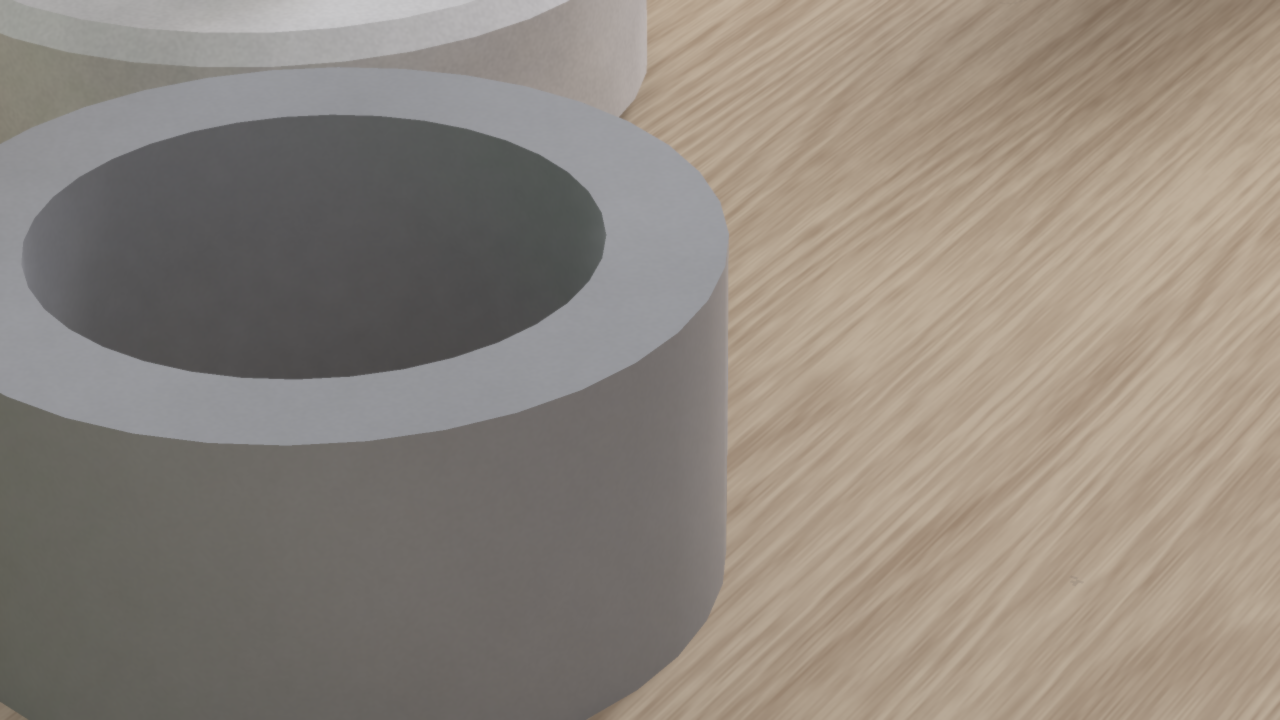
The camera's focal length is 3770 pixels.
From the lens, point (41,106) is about 594 millimetres away.
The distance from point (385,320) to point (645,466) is 81 millimetres.
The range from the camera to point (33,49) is 590 millimetres.
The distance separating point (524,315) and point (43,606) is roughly 92 millimetres.
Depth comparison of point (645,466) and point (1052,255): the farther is point (1052,255).
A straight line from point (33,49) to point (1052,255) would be 163 millimetres long.
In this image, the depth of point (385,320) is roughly 540 millimetres.
